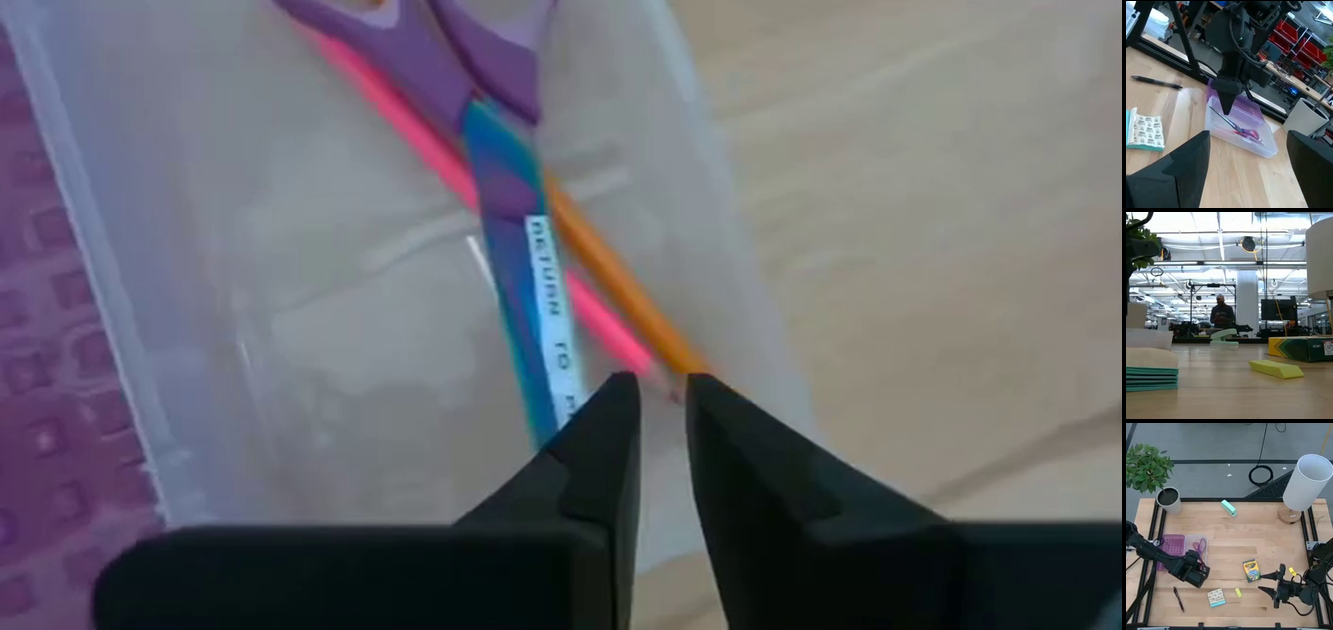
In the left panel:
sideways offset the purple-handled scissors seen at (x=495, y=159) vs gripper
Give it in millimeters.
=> 36 millimeters left.
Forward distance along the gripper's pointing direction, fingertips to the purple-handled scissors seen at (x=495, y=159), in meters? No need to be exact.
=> ~0.05 meters.
